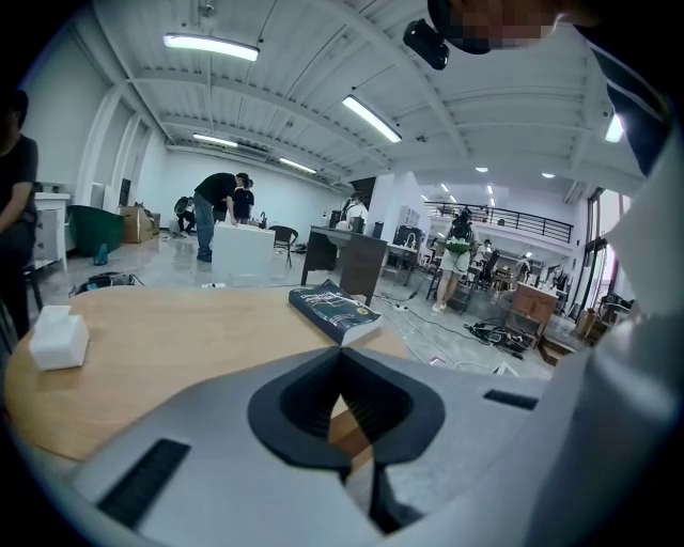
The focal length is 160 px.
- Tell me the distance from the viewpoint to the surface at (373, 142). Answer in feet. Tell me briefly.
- 9.7 ft, roughly.
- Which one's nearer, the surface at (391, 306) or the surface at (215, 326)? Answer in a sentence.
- The surface at (215, 326) is the nearer one.
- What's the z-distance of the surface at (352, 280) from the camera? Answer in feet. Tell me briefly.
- Around 4.7 ft.
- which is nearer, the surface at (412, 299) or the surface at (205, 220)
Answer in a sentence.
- That's the surface at (205, 220).
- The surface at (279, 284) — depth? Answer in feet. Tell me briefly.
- Maybe 6.2 ft.
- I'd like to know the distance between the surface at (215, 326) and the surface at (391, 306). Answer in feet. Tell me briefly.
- Looks like 6.5 ft.
